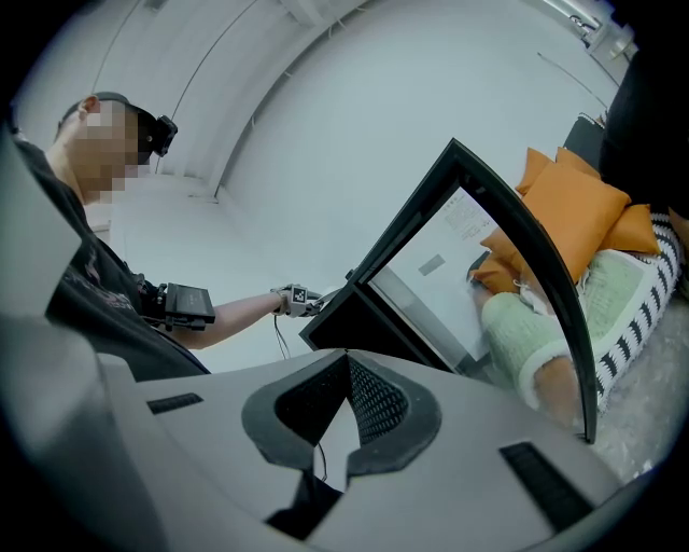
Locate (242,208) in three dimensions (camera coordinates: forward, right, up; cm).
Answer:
(131.6, -98.4, 59.3)

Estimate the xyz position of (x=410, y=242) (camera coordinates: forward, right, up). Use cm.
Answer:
(28.0, 11.3, 5.4)

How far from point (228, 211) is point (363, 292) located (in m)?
1.699

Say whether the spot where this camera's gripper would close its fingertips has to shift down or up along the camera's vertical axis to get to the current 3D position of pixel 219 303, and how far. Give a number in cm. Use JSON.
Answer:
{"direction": "down", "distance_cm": 13.3}

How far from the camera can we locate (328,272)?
111.8cm

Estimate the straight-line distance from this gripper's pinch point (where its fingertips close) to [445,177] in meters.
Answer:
0.223

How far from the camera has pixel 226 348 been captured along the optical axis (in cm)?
66.8

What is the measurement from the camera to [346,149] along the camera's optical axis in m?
0.936

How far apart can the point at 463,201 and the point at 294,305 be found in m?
0.493

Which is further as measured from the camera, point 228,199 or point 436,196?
point 228,199

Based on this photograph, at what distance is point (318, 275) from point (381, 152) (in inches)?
36.19

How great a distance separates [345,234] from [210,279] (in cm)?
92.7

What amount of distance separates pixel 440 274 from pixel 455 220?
4.35 inches

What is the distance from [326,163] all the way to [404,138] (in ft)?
1.747

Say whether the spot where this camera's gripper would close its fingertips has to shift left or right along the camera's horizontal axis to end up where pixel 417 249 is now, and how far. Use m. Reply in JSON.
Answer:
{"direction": "right", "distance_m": 0.134}

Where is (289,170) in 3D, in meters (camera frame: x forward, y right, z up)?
(1.103, -0.454, 0.781)

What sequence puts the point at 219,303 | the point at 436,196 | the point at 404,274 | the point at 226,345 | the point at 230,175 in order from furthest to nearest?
the point at 230,175 → the point at 219,303 → the point at 226,345 → the point at 404,274 → the point at 436,196

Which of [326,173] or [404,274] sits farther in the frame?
[326,173]

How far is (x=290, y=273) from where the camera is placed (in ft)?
4.020

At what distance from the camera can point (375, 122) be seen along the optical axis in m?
0.835

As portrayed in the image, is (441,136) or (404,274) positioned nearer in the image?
(404,274)

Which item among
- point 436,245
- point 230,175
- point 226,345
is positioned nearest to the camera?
point 436,245

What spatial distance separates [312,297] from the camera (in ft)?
1.895

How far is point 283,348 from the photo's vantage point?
87.7 centimetres

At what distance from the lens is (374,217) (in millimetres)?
963

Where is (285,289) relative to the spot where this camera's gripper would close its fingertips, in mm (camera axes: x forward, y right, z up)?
(412, -198, -5)

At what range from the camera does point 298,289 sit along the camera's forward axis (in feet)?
1.737
